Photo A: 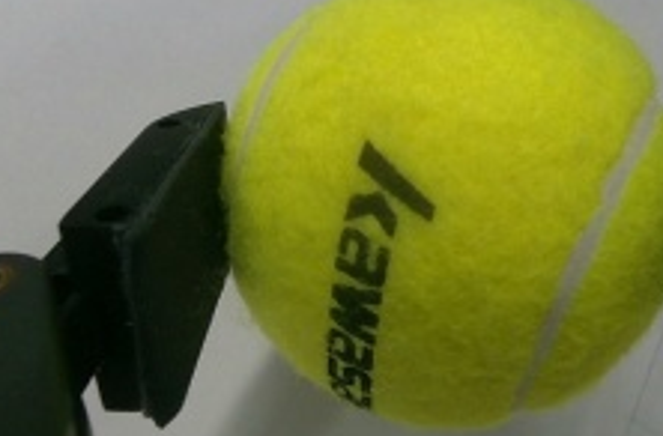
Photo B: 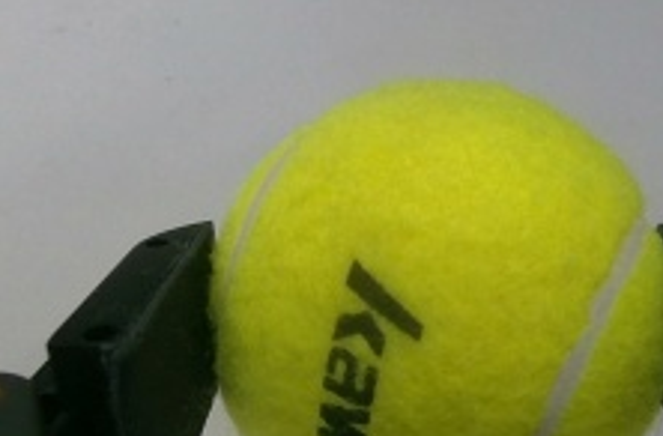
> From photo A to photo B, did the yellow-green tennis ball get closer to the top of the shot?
no
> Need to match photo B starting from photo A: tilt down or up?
up
